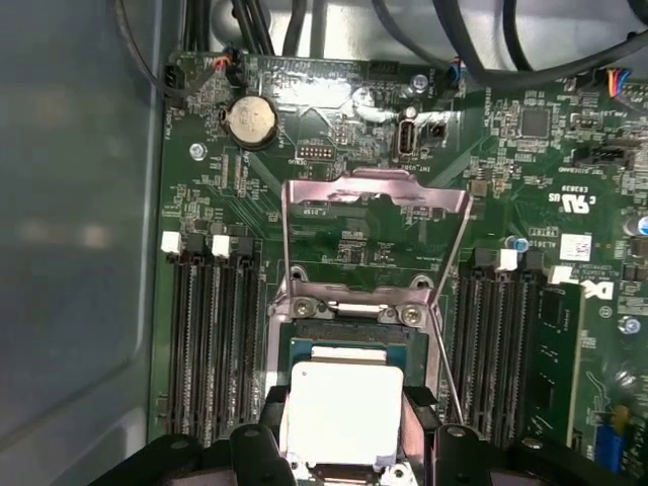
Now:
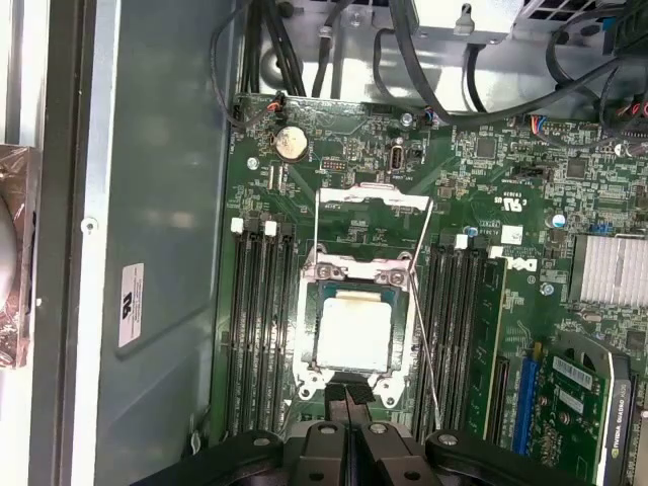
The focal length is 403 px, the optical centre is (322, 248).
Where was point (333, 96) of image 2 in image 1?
[313, 55]
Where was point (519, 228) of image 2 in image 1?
[587, 237]
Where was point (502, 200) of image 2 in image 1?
[560, 198]
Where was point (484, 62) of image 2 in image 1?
[528, 4]
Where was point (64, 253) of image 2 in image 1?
out of view
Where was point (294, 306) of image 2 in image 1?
[261, 357]
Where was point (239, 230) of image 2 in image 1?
[175, 249]
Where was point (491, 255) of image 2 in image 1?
[554, 280]
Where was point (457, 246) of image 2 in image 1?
[501, 267]
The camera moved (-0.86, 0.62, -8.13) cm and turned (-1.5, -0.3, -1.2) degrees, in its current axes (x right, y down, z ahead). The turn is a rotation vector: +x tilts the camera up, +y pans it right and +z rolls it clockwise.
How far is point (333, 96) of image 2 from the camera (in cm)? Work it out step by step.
Match in image 1: (313, 55)
Lens distortion: small
With the camera's turn undone = (313, 55) rotated by (1.5, 0.3, 1.2) degrees = (319, 42)
Parallax in y = 42 − 96 = -54 px
Pixels from centre = 42 − 248 = -206 px
Depth = (focal length × move down − pixels from centre × move ahead) ÷ parallax = (403 × 0.62 − (-206) × (-8.13)) ÷ (-54) = (249.86 − 1674.78) ÷ (-54) = -1424.92 ÷ (-54) = 26.4 cm
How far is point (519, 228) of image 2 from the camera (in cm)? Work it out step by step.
Match in image 1: (587, 237)
Lens distortion: small
With the camera's turn undone = (587, 237) rotated by (1.5, 0.3, 1.2) degrees = (591, 232)
Parallax in x = 591 − 519 = 72 px
Pixels from centre = 591 − 322 = 269 px
Depth = (focal length × move right − pixels from centre × move ahead) ÷ parallax = (403 × (-0.86) − 269 × (-8.13)) ÷ 72 = (-346.58 − (-2186.97)) ÷ 72 = 1840.39 ÷ 72 = 25.6 cm
